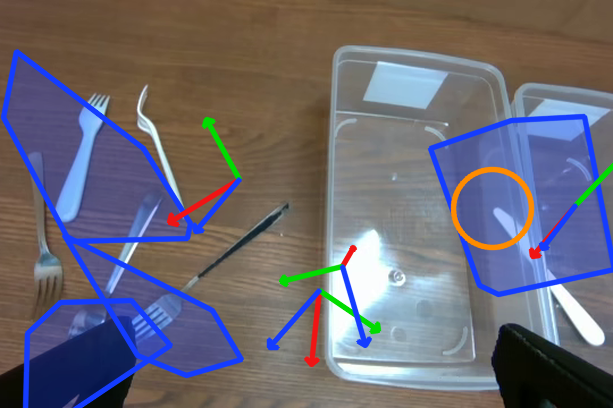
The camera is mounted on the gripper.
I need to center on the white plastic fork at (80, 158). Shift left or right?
Left.
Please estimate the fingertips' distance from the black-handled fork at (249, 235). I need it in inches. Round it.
12 inches.
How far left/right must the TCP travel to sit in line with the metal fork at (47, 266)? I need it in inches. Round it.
10 inches left.
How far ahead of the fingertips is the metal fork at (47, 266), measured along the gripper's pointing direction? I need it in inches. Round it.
9 inches.
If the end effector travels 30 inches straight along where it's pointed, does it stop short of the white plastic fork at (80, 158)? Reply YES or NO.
NO.
